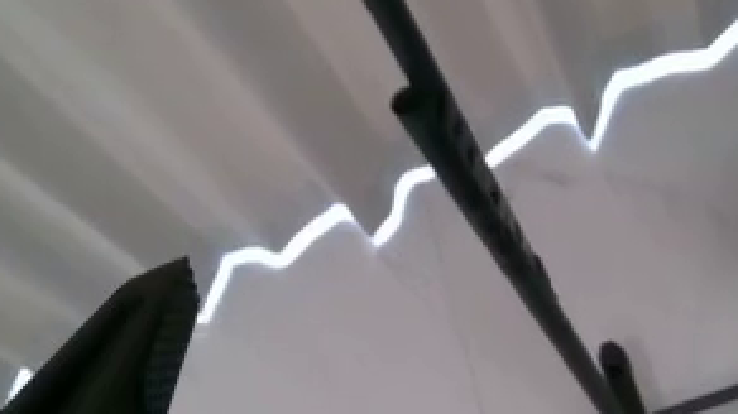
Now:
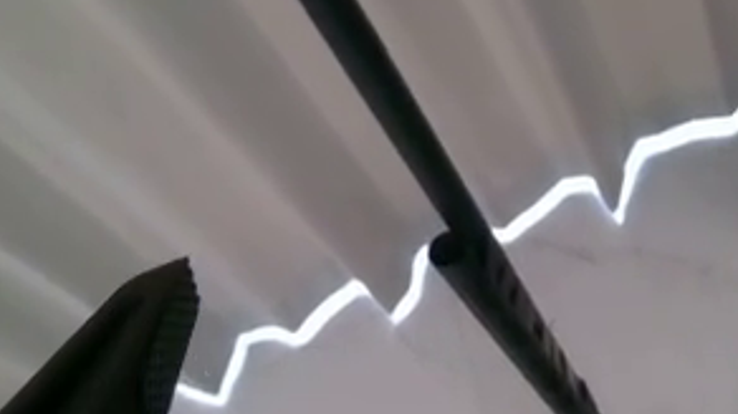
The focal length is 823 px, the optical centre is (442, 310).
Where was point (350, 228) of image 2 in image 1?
[334, 151]
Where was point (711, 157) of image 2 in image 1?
[685, 90]
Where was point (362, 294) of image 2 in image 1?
[345, 218]
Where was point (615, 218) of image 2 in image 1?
[590, 147]
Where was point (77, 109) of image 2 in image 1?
[71, 15]
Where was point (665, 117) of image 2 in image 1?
[643, 49]
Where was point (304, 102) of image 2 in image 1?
[292, 19]
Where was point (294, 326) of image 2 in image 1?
[278, 248]
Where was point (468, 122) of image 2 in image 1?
[451, 46]
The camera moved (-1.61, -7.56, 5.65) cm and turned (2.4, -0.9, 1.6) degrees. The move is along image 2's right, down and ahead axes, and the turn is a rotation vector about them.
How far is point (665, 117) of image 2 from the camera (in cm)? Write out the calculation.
Match in image 1: (643, 49)
Lens distortion: small
Without the rotation = (643, 49) rotated by (-2.4, 0.9, -1.6) degrees = (647, 80)
Disparity in y = 80 − 117 = -37 px
Pixels from centre = 80 − 310 = -230 px
Depth = (focal length × move down − pixels from centre × move ahead) ÷ disparity = (823 × (-7.56) − (-230) × 5.65) ÷ (-37) = (-6221.88 − (-1299.5)) ÷ (-37) = -4922.38 ÷ (-37) = 133.0 cm
